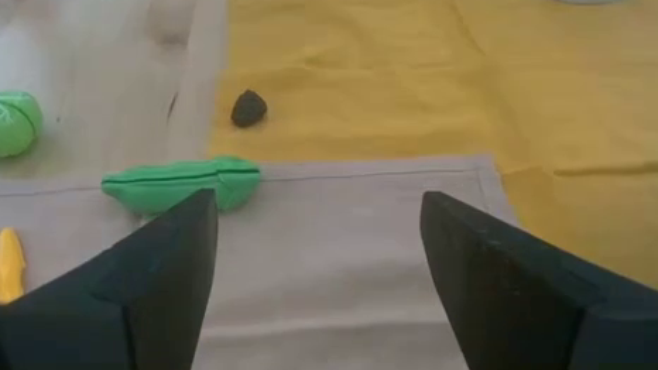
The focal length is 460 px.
What is the distance between the camera and the tiny dark ball, in cm? -> 34
